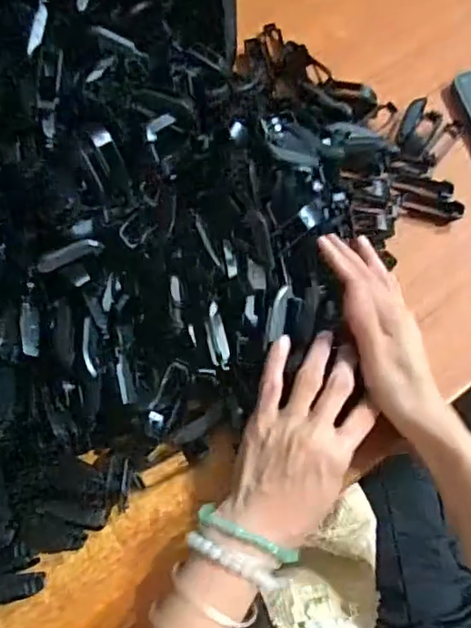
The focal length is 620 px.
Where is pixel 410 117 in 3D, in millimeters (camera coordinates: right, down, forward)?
(155, -169, 565)

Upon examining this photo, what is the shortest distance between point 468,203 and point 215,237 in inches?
9.07

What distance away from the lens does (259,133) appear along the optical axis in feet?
1.614

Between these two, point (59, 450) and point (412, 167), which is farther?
point (412, 167)

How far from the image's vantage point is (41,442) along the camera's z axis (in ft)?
1.323

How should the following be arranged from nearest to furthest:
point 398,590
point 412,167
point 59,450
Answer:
1. point 59,450
2. point 398,590
3. point 412,167

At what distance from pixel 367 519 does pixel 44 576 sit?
265 mm

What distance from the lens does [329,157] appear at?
524 millimetres

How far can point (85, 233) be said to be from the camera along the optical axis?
1.455 feet

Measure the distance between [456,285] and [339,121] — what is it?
176 millimetres

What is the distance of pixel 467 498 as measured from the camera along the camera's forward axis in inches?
15.11

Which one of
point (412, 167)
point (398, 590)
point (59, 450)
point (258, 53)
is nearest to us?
point (59, 450)

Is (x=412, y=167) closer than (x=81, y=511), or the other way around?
(x=81, y=511)

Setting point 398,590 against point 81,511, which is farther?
point 398,590

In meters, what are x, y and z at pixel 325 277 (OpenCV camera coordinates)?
(0.066, -0.024, 0.450)

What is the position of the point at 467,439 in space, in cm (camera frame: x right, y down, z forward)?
(15.3, 8.3, 39.5)

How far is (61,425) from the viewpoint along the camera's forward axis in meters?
0.408

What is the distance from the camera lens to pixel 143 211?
0.445 m

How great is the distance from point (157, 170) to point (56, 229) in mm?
82

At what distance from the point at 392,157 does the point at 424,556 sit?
13.54 inches

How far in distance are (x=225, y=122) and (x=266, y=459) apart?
0.261 meters

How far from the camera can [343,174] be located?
0.531 metres

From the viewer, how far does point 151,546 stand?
0.414 m
